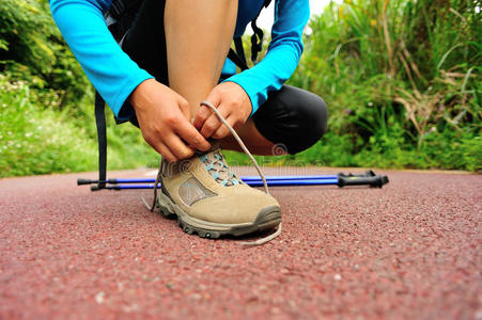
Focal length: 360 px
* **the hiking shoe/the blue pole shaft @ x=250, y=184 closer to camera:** The hiking shoe
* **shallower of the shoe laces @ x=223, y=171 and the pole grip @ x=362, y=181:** The shoe laces
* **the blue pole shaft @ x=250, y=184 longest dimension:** 57.8 cm
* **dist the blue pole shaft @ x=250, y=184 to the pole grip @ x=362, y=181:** 28.6 cm
